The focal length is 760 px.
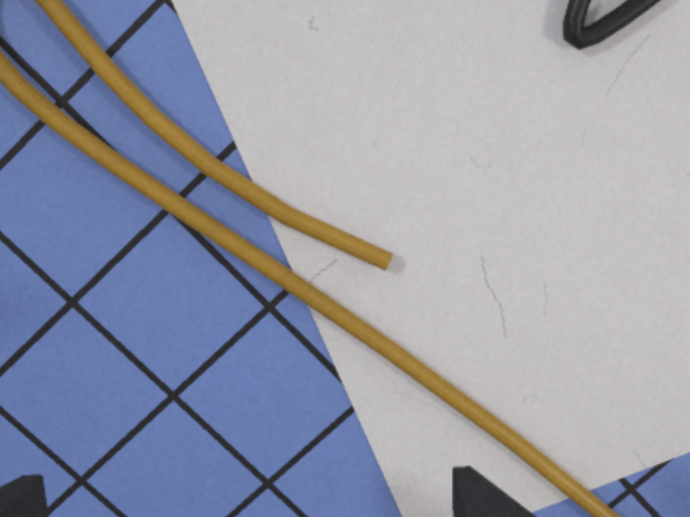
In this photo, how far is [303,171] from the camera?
0.801 ft

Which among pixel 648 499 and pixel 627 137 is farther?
pixel 648 499

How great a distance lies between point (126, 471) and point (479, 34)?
18.9 cm

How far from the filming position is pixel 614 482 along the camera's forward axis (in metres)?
0.27

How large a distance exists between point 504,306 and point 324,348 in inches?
2.47

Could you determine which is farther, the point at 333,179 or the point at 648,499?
the point at 648,499

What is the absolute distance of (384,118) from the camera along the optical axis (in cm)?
24.1

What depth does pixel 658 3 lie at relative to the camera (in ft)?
0.77

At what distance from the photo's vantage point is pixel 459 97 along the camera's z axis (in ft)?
0.79

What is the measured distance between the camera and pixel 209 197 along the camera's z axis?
9.70 inches

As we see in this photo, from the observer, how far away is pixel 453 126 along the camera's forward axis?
24.2 centimetres

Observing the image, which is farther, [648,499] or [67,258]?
[648,499]

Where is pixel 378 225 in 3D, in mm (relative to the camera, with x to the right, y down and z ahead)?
(11, -11, 249)

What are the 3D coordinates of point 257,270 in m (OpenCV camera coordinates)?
(-0.028, 0.004, 0.247)

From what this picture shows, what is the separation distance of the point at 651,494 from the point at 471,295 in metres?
0.10

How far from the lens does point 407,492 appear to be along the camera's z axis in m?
0.27

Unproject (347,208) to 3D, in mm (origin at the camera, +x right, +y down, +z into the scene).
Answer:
(1, -16, 247)

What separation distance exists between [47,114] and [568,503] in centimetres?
22.1

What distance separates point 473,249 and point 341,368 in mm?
60

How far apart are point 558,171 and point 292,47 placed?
94mm

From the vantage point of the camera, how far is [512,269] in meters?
0.25
